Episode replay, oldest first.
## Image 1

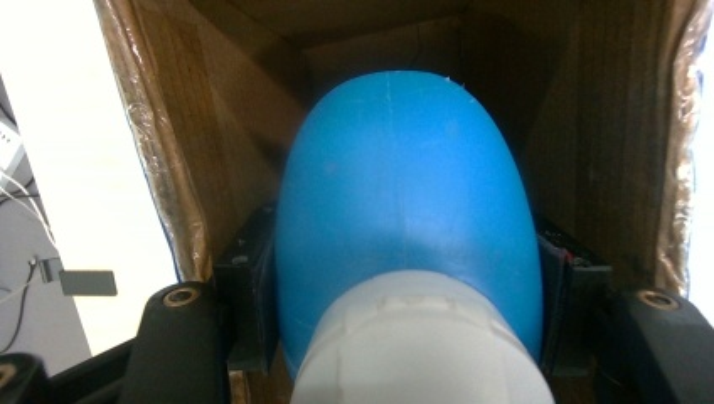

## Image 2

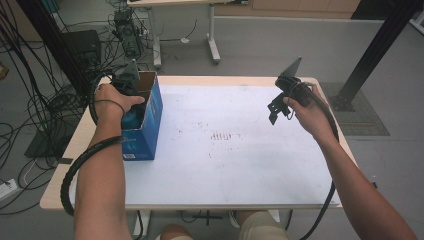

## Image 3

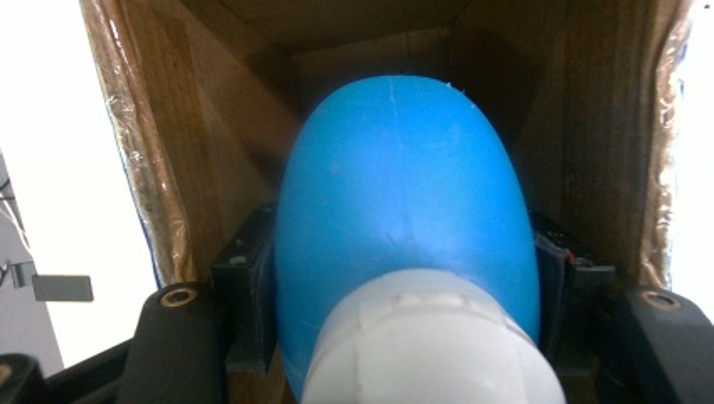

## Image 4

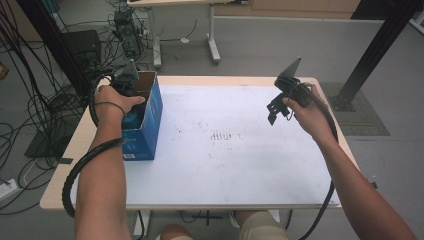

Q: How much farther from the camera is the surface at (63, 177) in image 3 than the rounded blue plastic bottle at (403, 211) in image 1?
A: 18.7 cm.
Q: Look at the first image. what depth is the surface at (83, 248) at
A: 28.4 cm.
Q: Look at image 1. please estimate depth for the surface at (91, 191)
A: 27.1 cm.
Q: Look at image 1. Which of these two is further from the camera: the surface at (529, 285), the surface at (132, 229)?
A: The surface at (132, 229).
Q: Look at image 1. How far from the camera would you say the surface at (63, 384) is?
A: 6.2 cm.
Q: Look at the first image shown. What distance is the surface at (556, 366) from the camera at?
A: 7.8 cm.
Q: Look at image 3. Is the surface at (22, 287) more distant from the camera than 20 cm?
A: Yes.
